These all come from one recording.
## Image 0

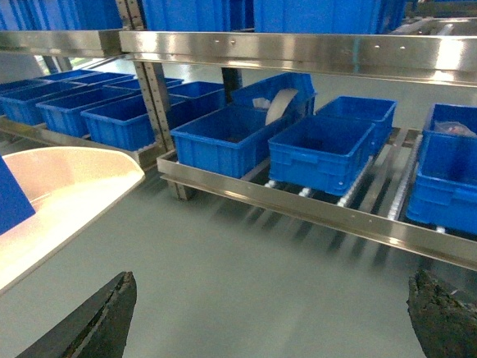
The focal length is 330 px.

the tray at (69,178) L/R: left
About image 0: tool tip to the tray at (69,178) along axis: 273 millimetres
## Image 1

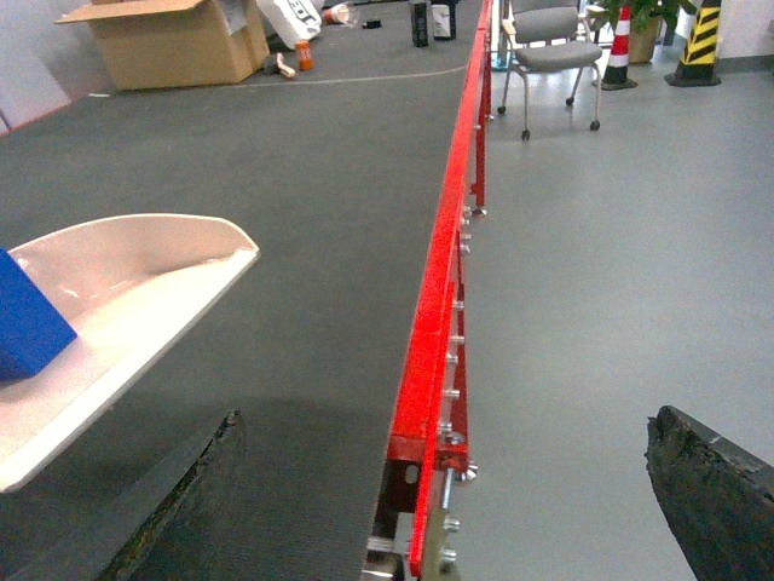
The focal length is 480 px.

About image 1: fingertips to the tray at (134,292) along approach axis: 258 millimetres
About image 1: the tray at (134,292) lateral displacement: left by 222 millimetres
